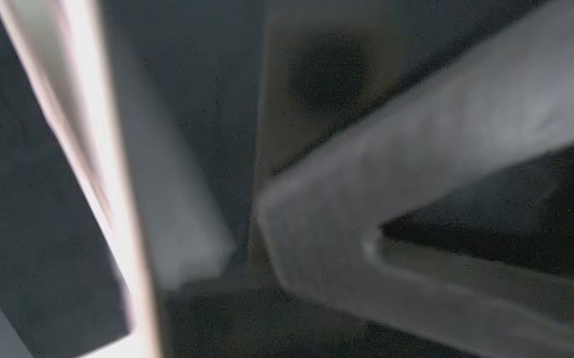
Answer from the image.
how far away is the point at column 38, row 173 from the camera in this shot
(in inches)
8.0 inches
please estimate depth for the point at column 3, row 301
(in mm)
203 millimeters
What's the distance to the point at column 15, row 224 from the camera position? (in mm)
203 millimeters
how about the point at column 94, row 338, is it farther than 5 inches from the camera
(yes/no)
yes
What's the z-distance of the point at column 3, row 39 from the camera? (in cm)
20.4 centimeters
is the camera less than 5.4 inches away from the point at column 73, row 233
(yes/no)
no
